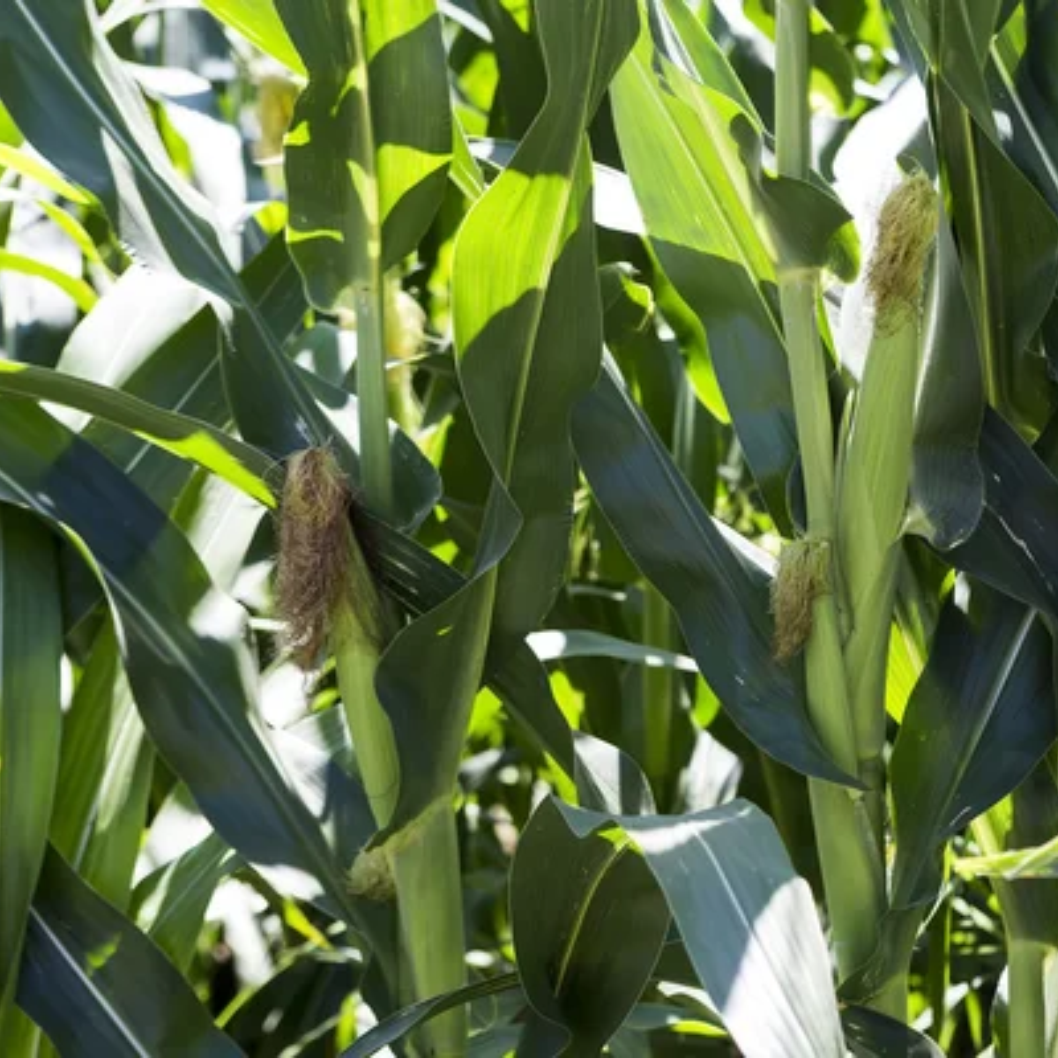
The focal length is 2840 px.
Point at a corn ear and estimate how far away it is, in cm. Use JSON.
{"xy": [884, 448], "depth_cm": 149.6}
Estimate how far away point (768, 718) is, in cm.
152.4
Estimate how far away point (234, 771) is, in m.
1.57
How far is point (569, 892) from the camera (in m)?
1.54
